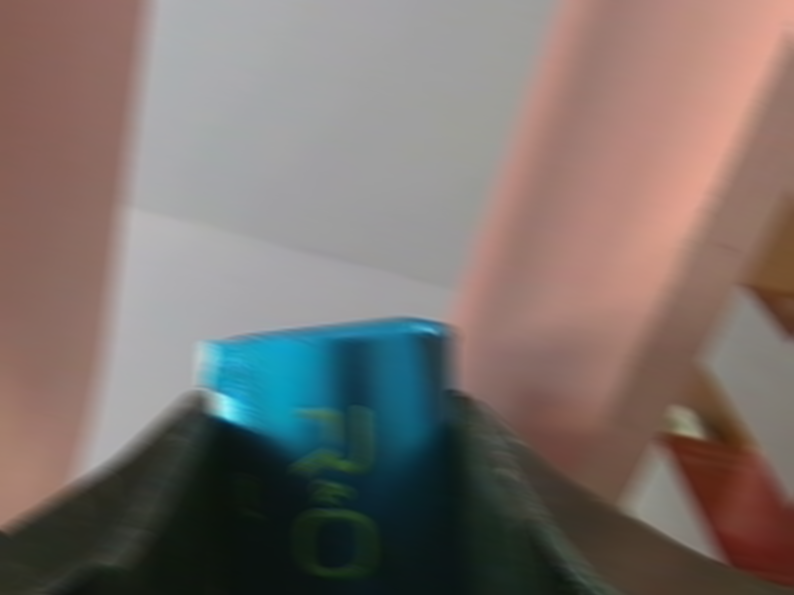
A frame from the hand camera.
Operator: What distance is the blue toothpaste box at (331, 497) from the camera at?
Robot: about 126 millimetres
